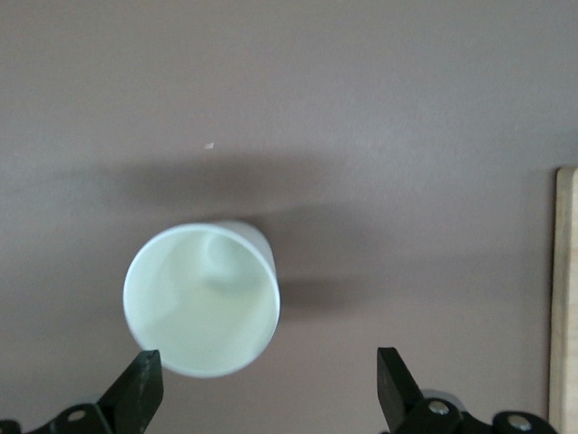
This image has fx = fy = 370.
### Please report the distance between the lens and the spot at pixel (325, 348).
about 257mm

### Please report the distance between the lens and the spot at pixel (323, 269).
about 250mm

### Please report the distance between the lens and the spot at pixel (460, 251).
about 244mm

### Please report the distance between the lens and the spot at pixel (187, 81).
about 240mm

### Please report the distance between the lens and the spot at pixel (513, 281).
about 245mm

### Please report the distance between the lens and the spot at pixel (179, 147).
about 245mm

